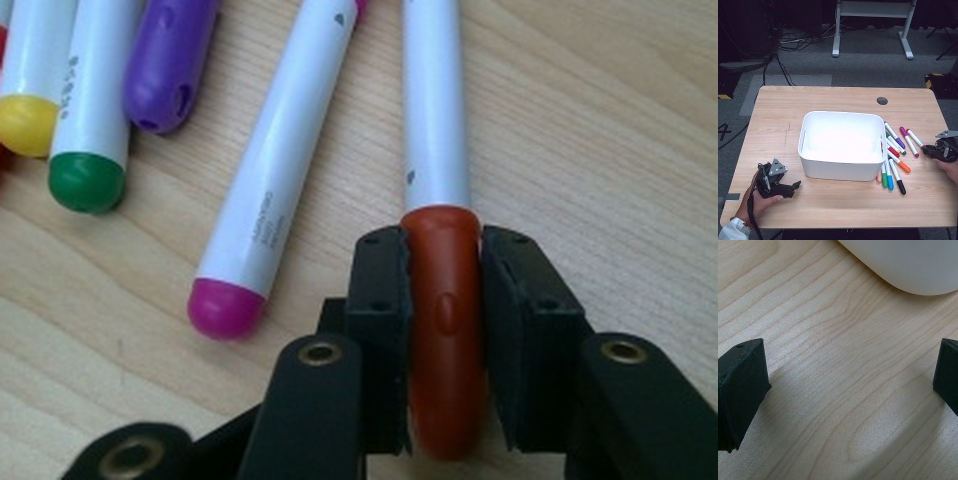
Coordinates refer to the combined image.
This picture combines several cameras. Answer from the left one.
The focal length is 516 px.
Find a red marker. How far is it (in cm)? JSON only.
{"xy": [436, 127], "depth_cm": 10.4}
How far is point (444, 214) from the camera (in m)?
0.095
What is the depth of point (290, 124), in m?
0.116
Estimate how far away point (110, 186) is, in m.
0.114
